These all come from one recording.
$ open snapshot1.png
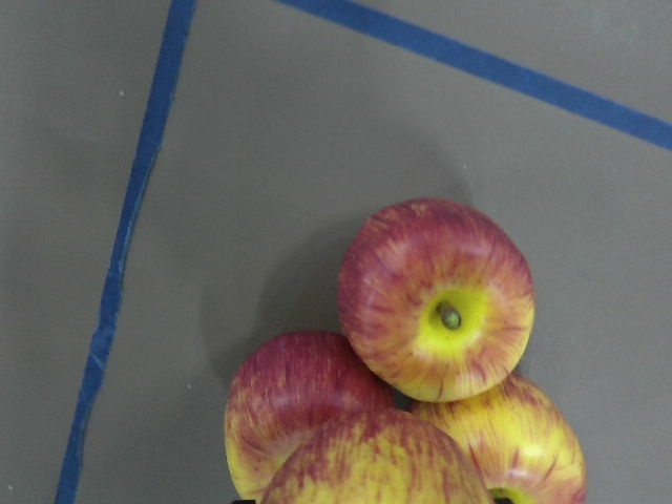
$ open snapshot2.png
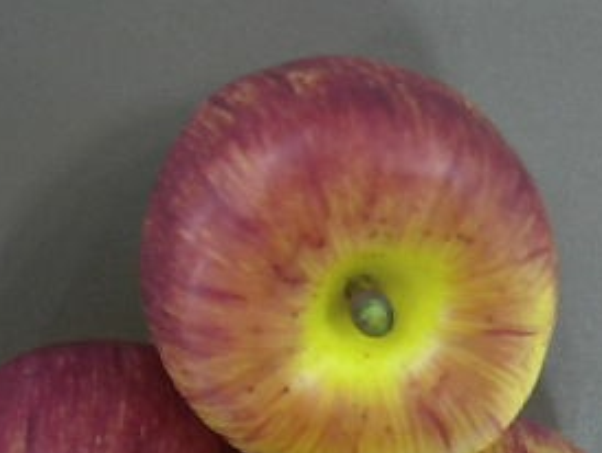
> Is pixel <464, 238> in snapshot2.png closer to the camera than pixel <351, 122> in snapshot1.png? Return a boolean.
true
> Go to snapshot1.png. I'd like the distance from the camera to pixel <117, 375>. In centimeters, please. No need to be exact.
about 23 centimeters
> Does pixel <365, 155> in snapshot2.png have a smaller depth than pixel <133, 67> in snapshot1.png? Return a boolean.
true
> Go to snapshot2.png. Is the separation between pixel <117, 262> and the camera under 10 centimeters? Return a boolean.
false
